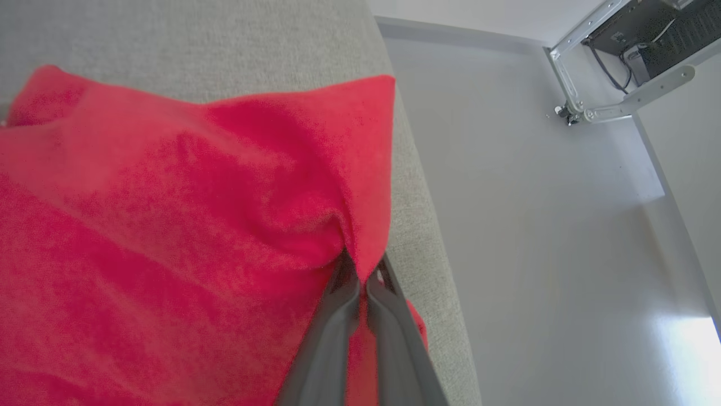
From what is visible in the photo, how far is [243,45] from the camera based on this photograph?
0.677ft

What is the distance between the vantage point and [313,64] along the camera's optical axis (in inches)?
8.65

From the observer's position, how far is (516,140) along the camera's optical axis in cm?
58.5

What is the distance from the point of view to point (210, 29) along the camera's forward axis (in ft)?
0.664

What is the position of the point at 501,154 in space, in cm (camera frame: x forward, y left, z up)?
(56.1, -29.0, 9.8)

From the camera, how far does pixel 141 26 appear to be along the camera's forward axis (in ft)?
0.605

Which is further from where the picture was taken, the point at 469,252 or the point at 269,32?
the point at 469,252

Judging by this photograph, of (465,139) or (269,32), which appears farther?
(465,139)

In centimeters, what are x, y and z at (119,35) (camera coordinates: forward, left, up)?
(17.6, 16.1, 11.2)

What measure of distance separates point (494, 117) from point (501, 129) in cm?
3.0

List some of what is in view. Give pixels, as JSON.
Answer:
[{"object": "garment", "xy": [197, 226]}]

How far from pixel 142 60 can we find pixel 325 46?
5.16 inches

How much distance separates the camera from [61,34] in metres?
0.164

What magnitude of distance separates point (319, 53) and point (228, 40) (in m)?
0.069

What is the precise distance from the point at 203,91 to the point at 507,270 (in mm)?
506

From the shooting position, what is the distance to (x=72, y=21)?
169mm

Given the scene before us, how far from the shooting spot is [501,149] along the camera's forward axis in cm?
56.4
